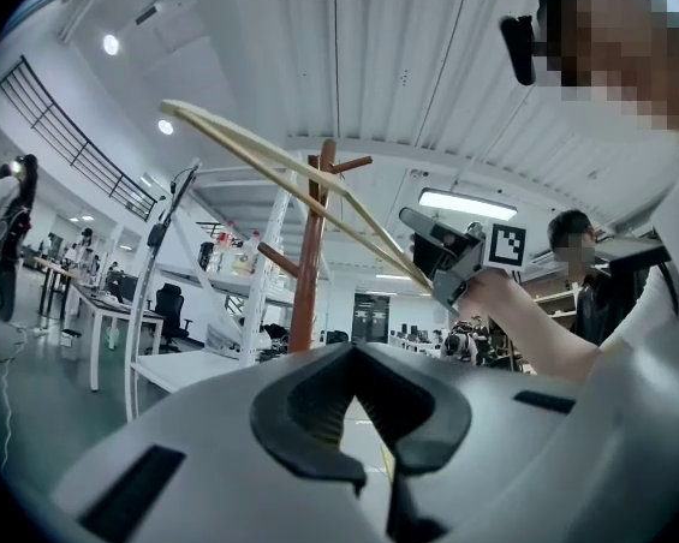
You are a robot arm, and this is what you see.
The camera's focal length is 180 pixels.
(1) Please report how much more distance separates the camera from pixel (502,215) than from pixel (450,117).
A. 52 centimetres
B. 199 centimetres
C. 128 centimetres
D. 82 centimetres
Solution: A. 52 centimetres
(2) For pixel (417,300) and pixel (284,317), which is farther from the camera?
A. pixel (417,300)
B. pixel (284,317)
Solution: A. pixel (417,300)
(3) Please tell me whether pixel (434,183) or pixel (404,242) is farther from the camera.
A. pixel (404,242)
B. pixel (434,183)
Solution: A. pixel (404,242)
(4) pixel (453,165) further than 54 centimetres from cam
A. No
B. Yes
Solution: B. Yes
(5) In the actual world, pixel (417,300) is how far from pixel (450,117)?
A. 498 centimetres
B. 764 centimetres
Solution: A. 498 centimetres
